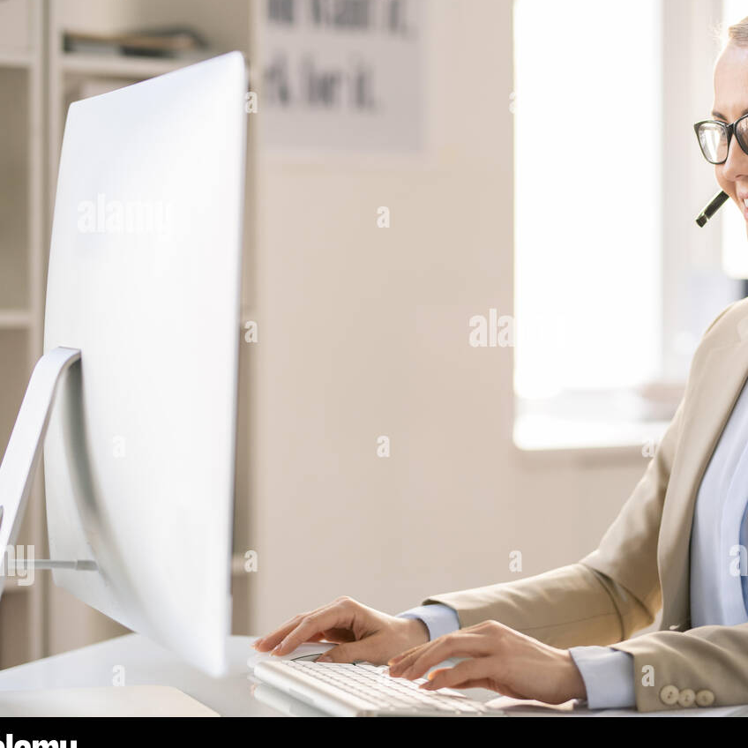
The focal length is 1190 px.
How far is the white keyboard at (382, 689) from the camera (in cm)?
104.0
